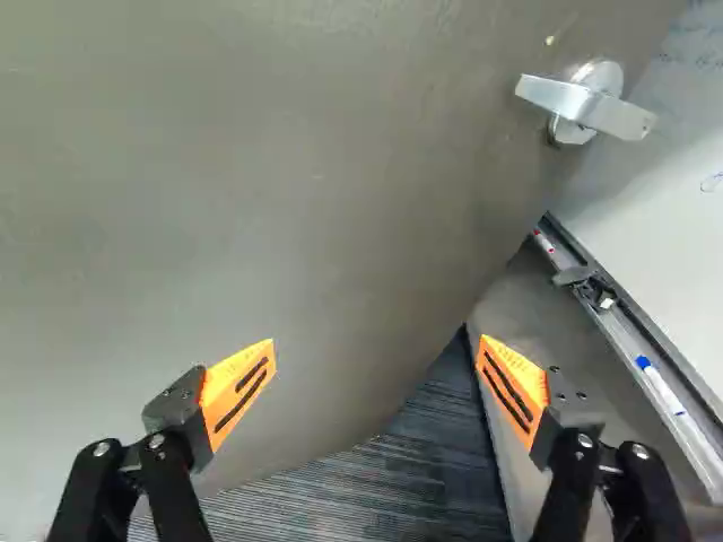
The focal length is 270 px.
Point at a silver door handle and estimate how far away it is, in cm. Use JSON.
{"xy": [589, 102], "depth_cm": 19.9}
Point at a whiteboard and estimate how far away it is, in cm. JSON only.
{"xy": [641, 203], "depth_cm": 61.9}
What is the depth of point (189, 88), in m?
0.163
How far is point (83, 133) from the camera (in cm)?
15.5
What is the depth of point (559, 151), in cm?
31.3
